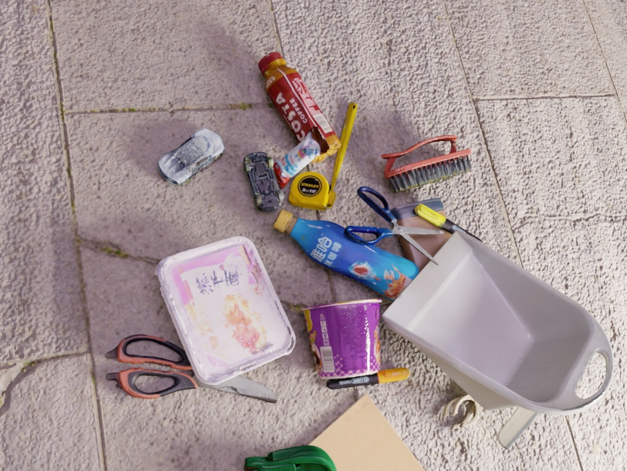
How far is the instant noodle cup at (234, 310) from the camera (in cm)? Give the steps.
Edge pixels: (199, 247), (252, 370)
Physical size across the view ~ 17.4 cm
Apparent size = sqrt((252 - 199)**2 + (370 - 247)**2) = 134 px
Focal length ~ 630 px
Distance from the camera = focal length * physical size / apparent size = 630 * 17.4 / 134 = 81.8 cm
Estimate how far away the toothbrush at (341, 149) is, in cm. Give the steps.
Edge pixels: (353, 102), (328, 207)
Physical size across the view ~ 16.9 cm
Apparent size = sqrt((353 - 328)**2 + (207 - 102)**2) = 108 px
Distance from the camera = focal length * physical size / apparent size = 630 * 16.9 / 108 = 98.6 cm
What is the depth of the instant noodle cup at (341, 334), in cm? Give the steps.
Edge pixels: (341, 302), (341, 378)
Physical size across the view ~ 10.2 cm
Apparent size = 378 - 302 = 76 px
Distance from the camera = focal length * physical size / apparent size = 630 * 10.2 / 76 = 84.6 cm
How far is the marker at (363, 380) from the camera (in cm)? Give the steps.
Edge pixels: (326, 384), (409, 372)
Physical size across the view ~ 11.9 cm
Apparent size = sqrt((409 - 326)**2 + (384 - 372)**2) = 84 px
Distance from the camera = focal length * physical size / apparent size = 630 * 11.9 / 84 = 89.2 cm
